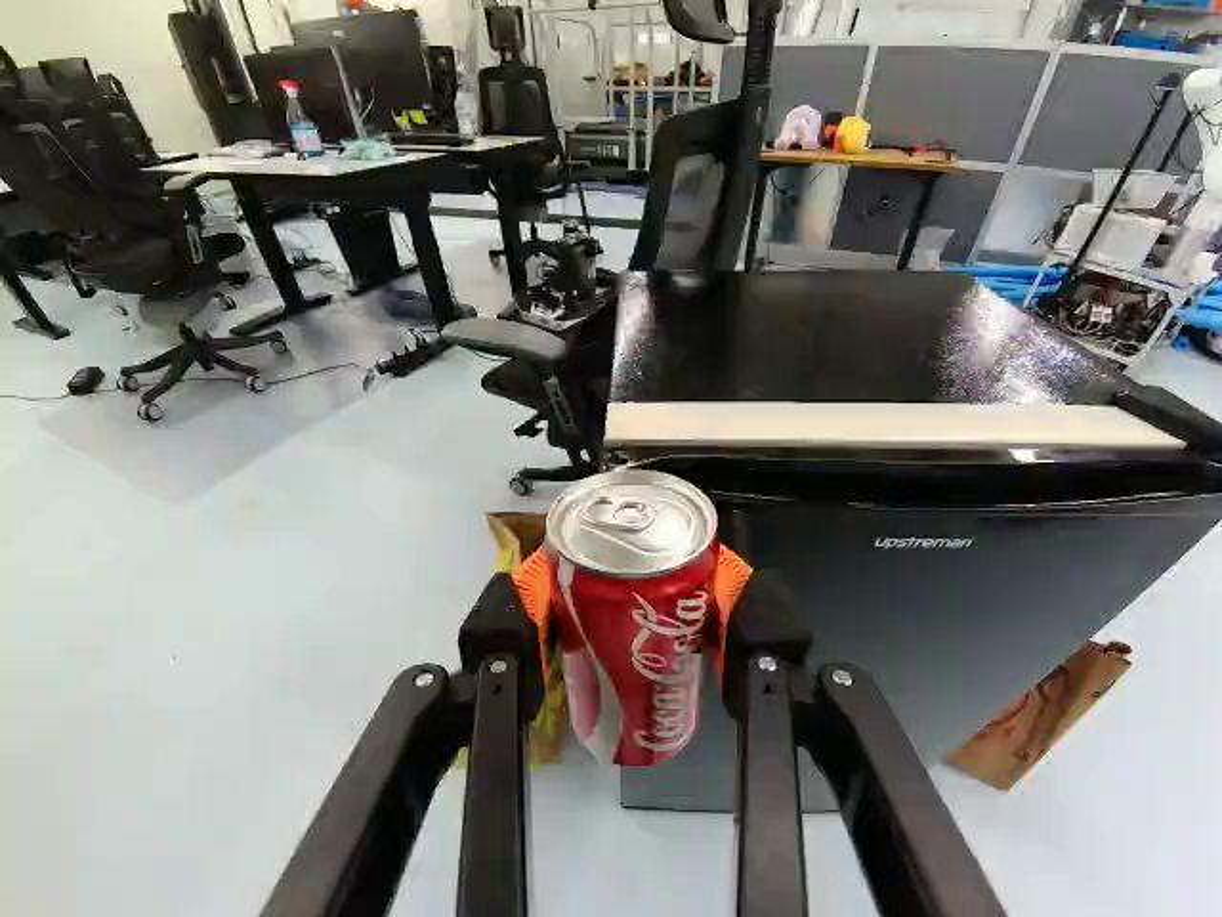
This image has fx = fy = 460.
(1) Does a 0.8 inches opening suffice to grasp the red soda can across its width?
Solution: no
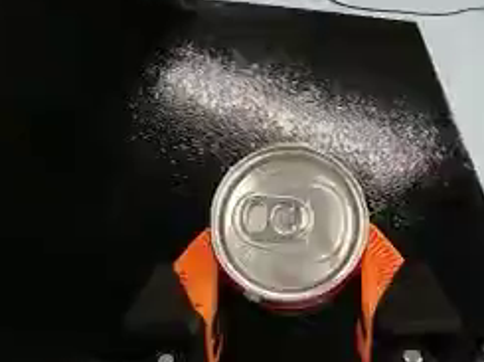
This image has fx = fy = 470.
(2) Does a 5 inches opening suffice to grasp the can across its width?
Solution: yes
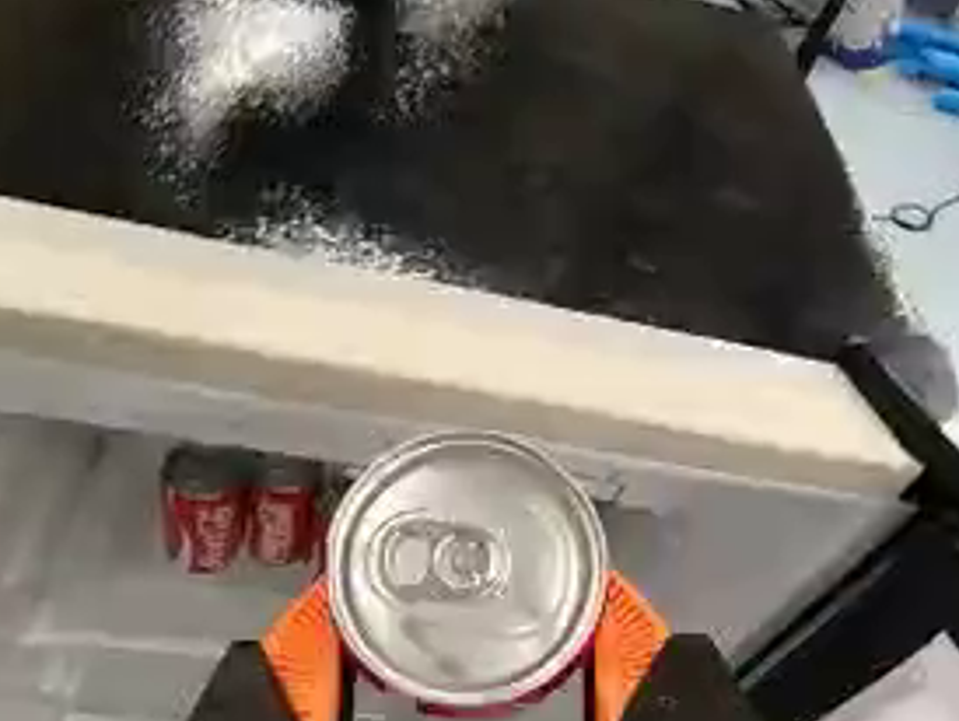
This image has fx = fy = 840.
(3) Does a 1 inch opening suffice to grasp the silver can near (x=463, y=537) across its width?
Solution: no
